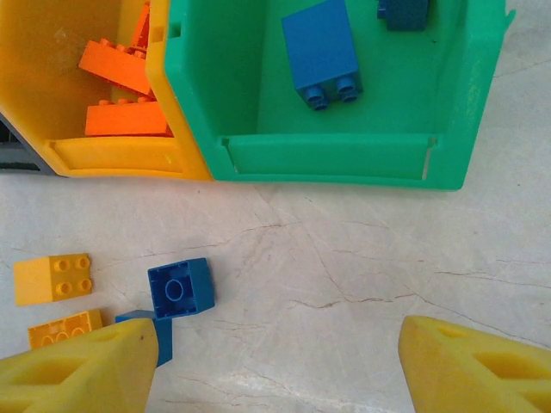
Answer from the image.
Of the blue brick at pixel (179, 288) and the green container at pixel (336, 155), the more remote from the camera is the blue brick.
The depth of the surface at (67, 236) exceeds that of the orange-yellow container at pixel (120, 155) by 7 cm.
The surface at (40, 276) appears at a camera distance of 23 cm.
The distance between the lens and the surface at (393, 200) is 18 cm.
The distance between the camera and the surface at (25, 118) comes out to 20 cm.
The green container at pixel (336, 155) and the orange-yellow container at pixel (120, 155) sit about 12 cm from each other.
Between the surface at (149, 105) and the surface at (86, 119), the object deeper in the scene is the surface at (86, 119).
